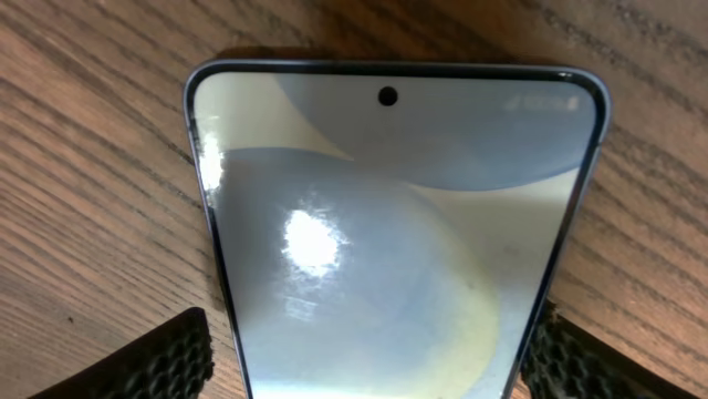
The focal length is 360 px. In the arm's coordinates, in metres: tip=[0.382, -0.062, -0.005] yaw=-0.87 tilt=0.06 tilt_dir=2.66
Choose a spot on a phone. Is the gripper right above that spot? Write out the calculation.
Phone: pixel (394, 173)
Where the gripper would land: (351, 327)
Offset right in the picture ~ 0.009 m
Offset up in the picture ~ 0.045 m
Picture right, in the arm's axes = (cos(yaw), sin(yaw)) = (cos(-0.87), sin(-0.87)) = (0.645, -0.764)
Picture up, in the arm's axes = (-sin(yaw), cos(yaw)) = (0.764, 0.645)
Move = offset right * picture right + offset up * picture up = 0.009 * (0.645, -0.764) + 0.045 * (0.764, 0.645) = (0.040, 0.022) m
Target = tip + move = (0.382, -0.062) + (0.040, 0.022) = (0.422, -0.040) m
Distance to move = sqrt(0.040**2 + 0.022**2) = 0.046 m
Lined up (within 0.02 m)? 0.046 >= 0.02, so no
